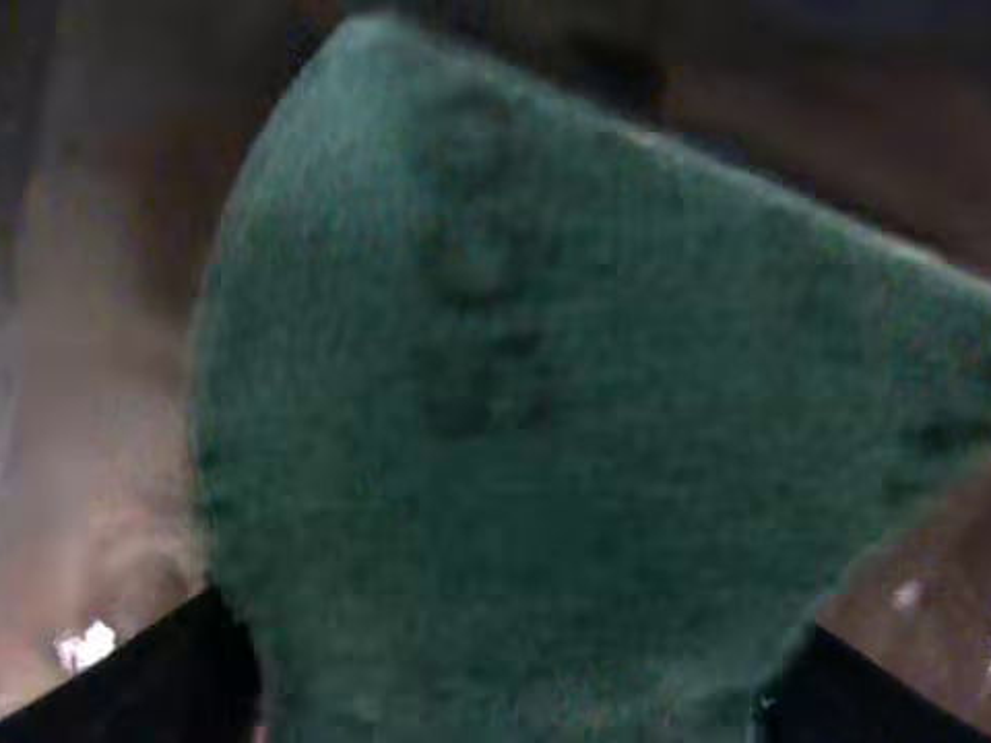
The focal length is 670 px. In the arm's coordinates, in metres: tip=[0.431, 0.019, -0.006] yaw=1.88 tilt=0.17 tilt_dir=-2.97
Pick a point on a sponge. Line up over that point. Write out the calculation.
Sponge: at (546, 413)
Where the gripper would land: (484, 608)
Gap right in the picture ≈ 0.007 m
Gap up in the picture ≈ 0.034 m
Picture right, in the arm's axes = (cos(yaw), sin(yaw)) = (cos(1.88), sin(1.88)) = (-0.304, 0.953)
Picture up, in the arm's axes = (-sin(yaw), cos(yaw)) = (-0.953, -0.304)
Move = gap right × picture right + gap up × picture up = 0.007 × (-0.304, 0.953) + 0.034 × (-0.953, -0.304) = (-0.035, -0.004) m
New position = tip + move = (0.431, 0.019) + (-0.035, -0.004) = (0.396, 0.015) m
Distance to move = √((-0.035)² + (-0.004)²) = 0.035 m
Lined up to begin with (within 0.02 m)? 0.035 ≥ 0.02, so no
